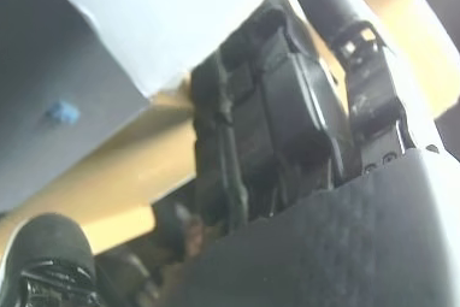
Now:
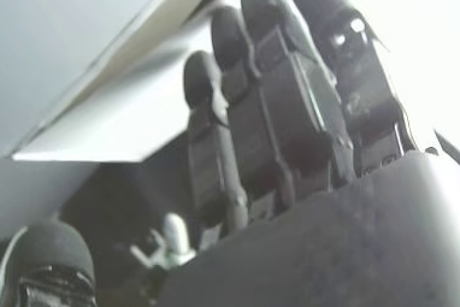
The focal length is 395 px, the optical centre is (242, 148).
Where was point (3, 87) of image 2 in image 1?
[153, 15]
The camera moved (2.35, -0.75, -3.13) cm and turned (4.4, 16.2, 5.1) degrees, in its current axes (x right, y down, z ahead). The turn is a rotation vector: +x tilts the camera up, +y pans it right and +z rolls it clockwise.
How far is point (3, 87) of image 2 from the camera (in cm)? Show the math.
Same point in image 1: (153, 15)
Lens distortion: small
Corrected for the turn = (153, 15) rotated by (-4.4, -16.2, -5.1) degrees = (16, 49)
Parallax in y = 49 - 87 = -38 px
Pixels from centre = 49 - 148 = -99 px
Depth = (focal length * move down - pixels from centre * move ahead) / parallax = (395 * (-0.75) - (-99) * (-3.13)) / (-38) = (-296.25 - 309.87) / (-38) = -606.12 / (-38) = 16.0 cm
